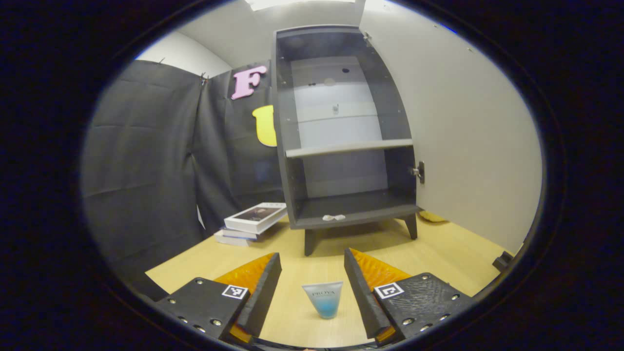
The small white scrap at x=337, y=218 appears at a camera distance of 39.7 cm.
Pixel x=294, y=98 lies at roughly 62.8 cm from the camera.
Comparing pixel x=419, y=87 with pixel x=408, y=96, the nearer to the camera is pixel x=419, y=87.
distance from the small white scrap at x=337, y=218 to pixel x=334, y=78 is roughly 71.3 cm
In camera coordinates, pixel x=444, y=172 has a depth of 22.6 cm.
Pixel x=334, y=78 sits 62.2 cm from the camera.
